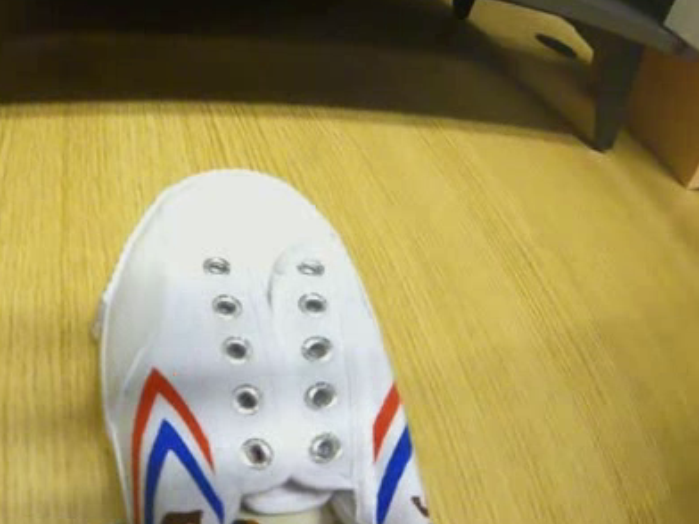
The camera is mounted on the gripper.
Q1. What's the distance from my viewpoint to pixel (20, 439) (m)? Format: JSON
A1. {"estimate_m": 0.147}

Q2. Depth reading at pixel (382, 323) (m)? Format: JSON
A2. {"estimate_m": 0.227}

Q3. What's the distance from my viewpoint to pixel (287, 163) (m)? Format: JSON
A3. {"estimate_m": 0.278}

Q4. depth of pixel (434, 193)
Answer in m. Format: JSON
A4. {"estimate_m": 0.298}

